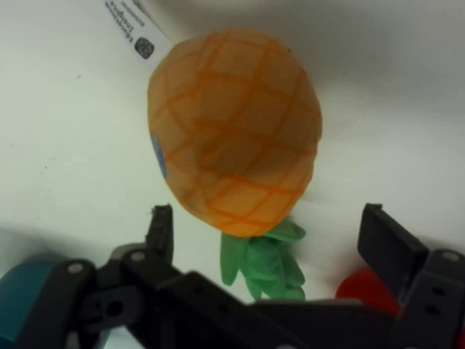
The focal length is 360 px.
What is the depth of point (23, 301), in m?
0.266
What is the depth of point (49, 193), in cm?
28.3
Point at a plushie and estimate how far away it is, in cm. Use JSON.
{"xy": [236, 131], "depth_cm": 14.2}
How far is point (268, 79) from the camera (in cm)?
14.2
